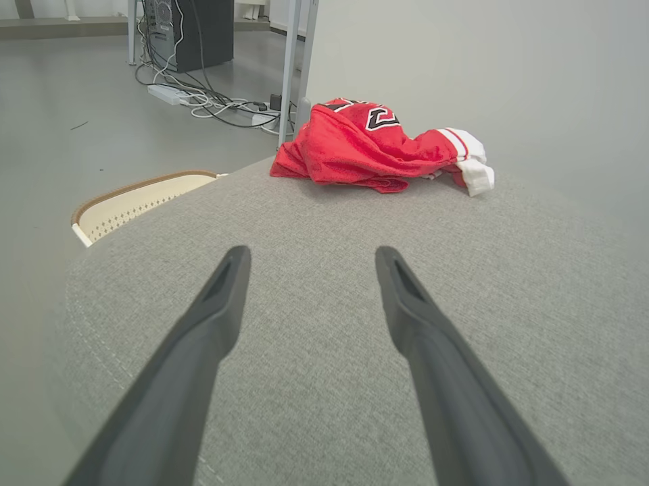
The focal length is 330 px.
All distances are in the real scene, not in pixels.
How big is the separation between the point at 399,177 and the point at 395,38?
576 mm

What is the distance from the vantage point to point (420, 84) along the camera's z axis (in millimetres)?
750

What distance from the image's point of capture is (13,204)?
2.786ft

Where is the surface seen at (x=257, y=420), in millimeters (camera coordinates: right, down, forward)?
(-34, 89, 167)

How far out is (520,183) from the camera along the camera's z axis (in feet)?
1.318

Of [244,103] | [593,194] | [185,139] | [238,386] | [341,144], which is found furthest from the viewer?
[244,103]

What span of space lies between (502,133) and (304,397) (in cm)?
71.3

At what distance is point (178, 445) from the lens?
58mm

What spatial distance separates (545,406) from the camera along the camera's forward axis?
18.1 centimetres

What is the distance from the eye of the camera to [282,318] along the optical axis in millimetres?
210

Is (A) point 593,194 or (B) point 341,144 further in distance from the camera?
(A) point 593,194

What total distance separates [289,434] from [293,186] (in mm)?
224

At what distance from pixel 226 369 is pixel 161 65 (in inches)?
81.33

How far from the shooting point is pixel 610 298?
0.817 ft

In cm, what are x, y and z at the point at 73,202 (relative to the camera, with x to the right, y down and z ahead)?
(-68.7, -11.2, 88.2)

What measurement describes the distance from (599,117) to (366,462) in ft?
2.357

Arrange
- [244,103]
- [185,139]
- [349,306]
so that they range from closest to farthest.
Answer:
[349,306]
[185,139]
[244,103]

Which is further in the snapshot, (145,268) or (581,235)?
(581,235)

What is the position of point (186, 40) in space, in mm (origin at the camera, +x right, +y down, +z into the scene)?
(-723, -1069, 1675)

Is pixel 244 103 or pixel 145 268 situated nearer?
pixel 145 268

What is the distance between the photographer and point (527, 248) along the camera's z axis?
287mm

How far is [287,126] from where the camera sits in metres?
1.160

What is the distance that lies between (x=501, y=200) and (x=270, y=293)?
27.4 centimetres
